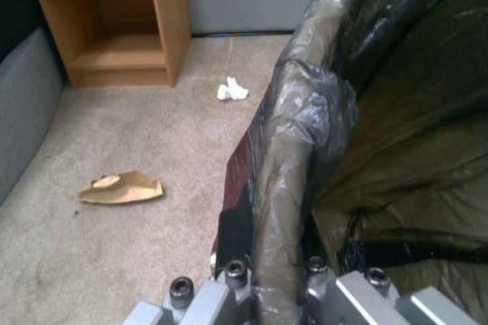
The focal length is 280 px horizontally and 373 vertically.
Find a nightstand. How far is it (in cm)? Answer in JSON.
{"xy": [116, 34], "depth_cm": 106.9}
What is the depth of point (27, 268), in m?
0.610
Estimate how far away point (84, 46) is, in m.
1.015
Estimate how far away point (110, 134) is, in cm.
84.8
